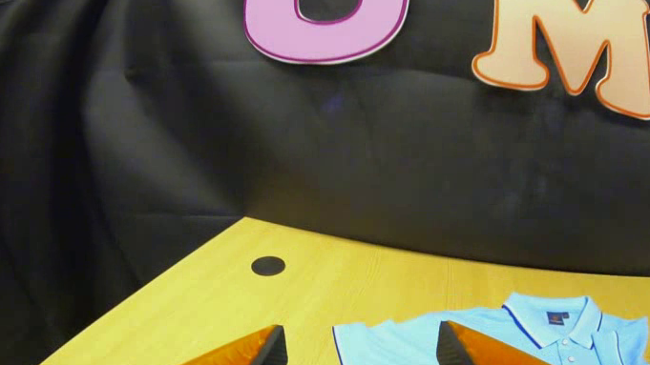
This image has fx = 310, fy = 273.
Q1. If I'm looking through this camera, how far away is the spot at pixel (255,114)? Answer in a sentence.
A1. It's about 18.4 inches away.

Q2. Is the spot at pixel (585,158) nearer than 20 inches to the camera or not?
A2. yes

Q3. Quick one: depth of the spot at pixel (371,60)? Tell me briefly.
A3. 15.2 inches from the camera.

Q4. Estimate the real-world distance between the spot at pixel (255,114) and the spot at pixel (585,158). Tell me briefly.
A4. About 20.3 inches apart.

Q5. What's the camera's distance to the spot at pixel (334,290)? Tell me briefly.
A5. Close to 14.6 inches.

Q6. Depth to the spot at pixel (554,253), please. Answer in a sentence.
A6. I'd estimate 15.4 inches.

Q7. am i right that the spot at pixel (307,102) is further from camera than the spot at pixel (306,234)
A7. no

